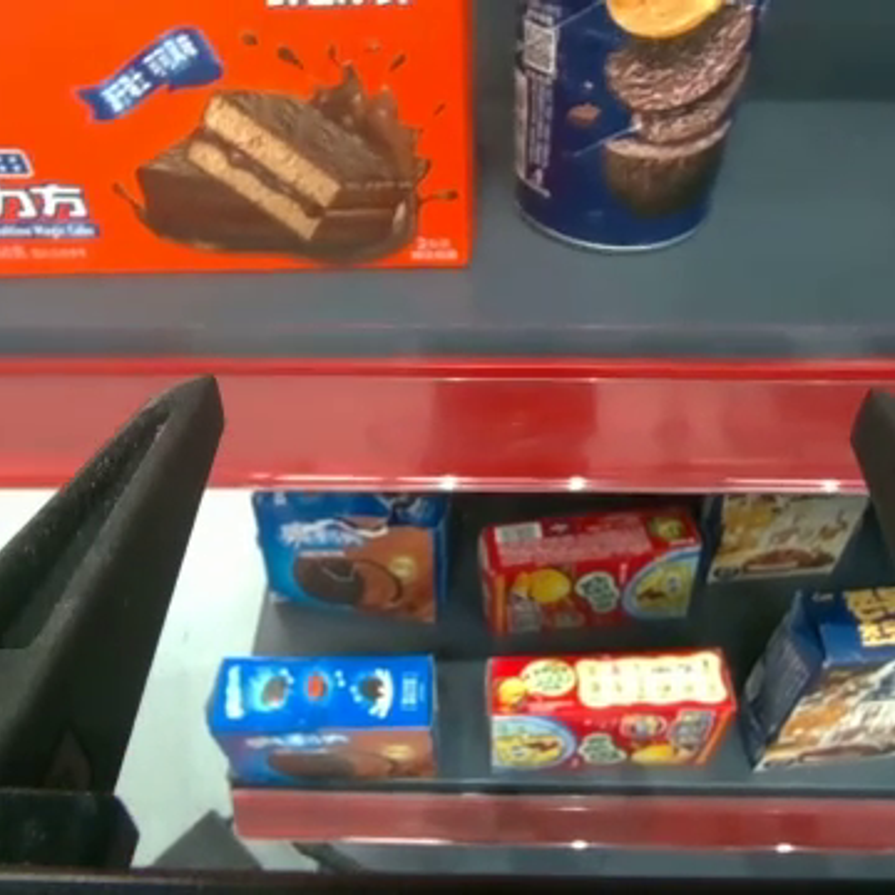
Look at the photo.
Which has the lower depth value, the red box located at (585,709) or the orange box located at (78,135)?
The orange box
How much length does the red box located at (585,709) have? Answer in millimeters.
About 145 millimeters
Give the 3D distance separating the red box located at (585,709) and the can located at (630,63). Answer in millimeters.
About 373 millimeters
